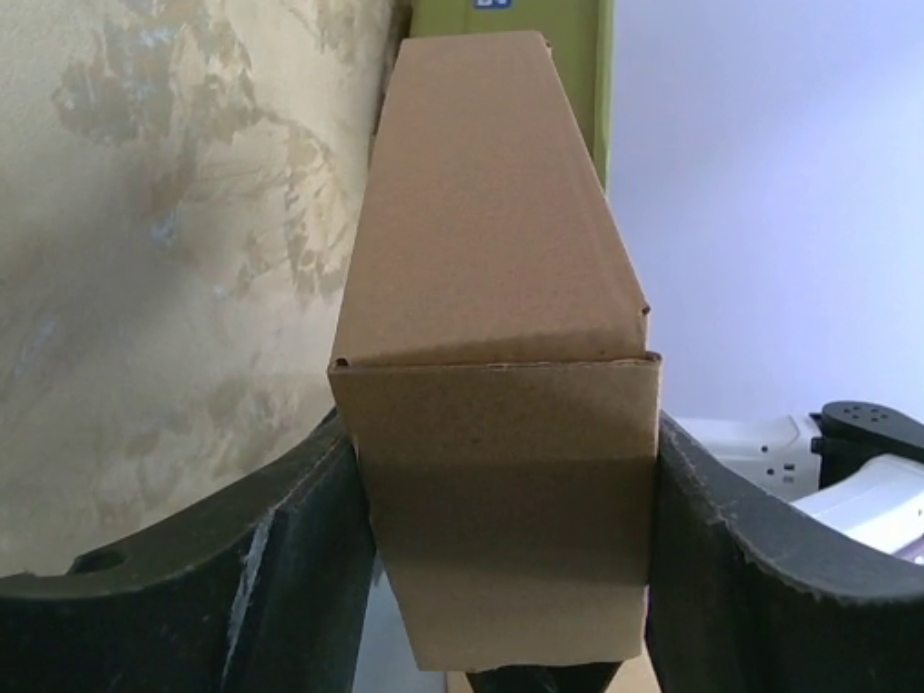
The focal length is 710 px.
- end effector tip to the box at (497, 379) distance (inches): 1.6
